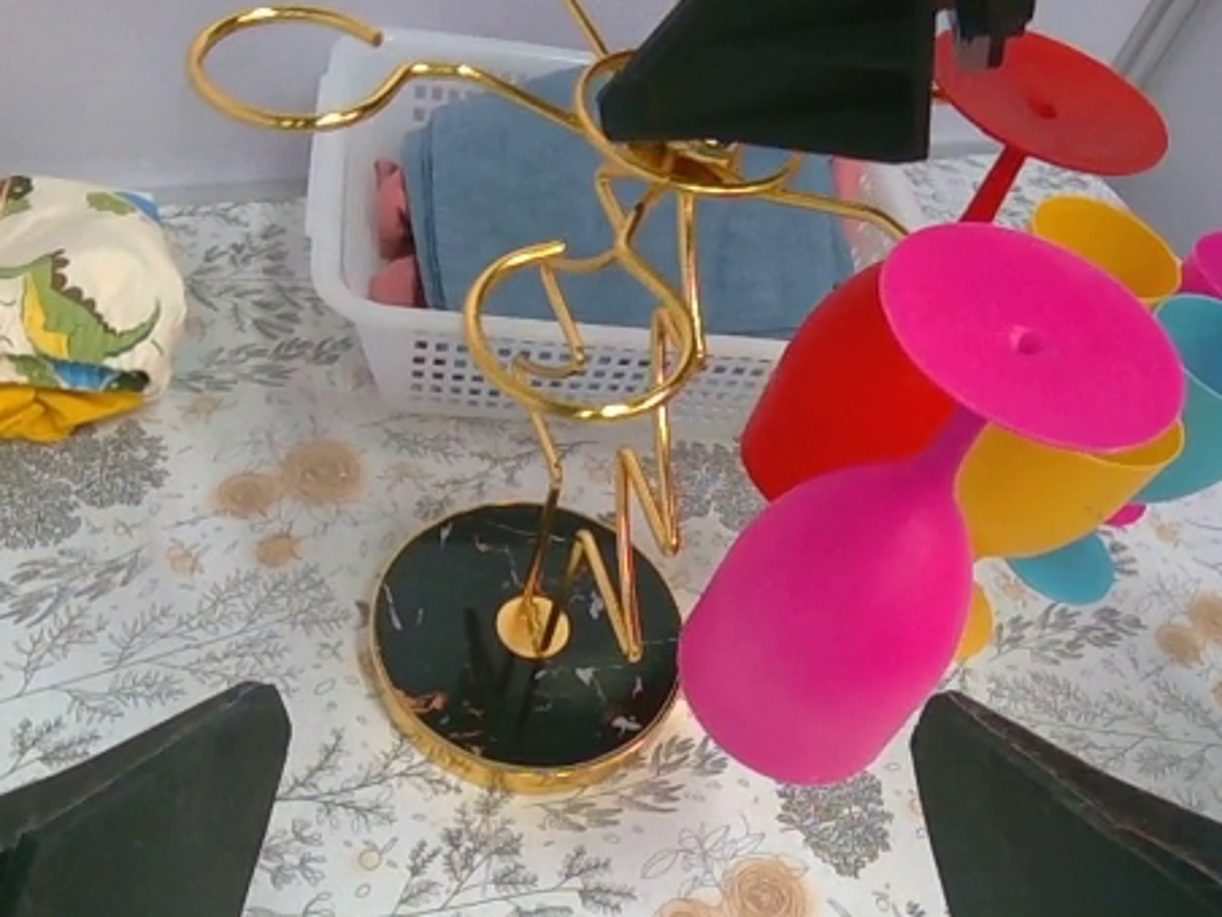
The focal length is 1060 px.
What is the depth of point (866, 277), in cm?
36.8
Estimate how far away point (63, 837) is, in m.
0.091
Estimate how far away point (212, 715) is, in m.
0.127
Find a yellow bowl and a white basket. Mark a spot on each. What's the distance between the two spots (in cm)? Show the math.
Yellow bowl: at (1096, 228), depth ≈ 57.0 cm
White basket: at (417, 350), depth ≈ 51.8 cm
Offset in the image plane ≈ 36.9 cm
Depth offset = 57.0 − 51.8 = 5.2 cm
Straight-line distance = √(offset in the image plane² + depth offset²) = √(36.9² + 5.2²) = 37.3 cm
